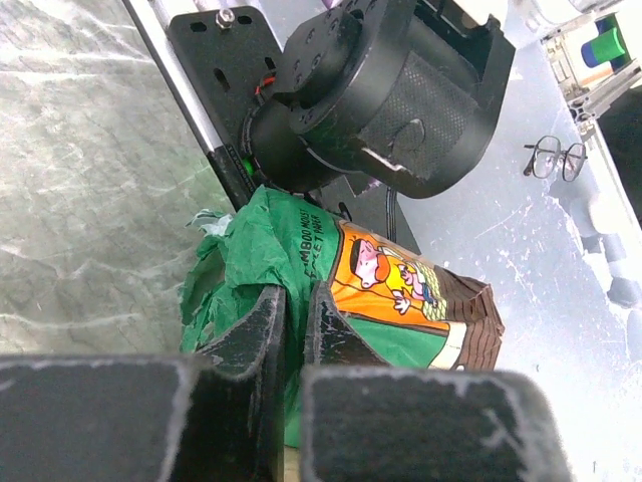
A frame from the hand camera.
| depth reading for point x=513, y=121 | 44.3 centimeters |
| estimated depth of point x=609, y=251 | 52.0 centimeters |
| front-most of point x=459, y=94, point x=16, y=379 | point x=16, y=379 |
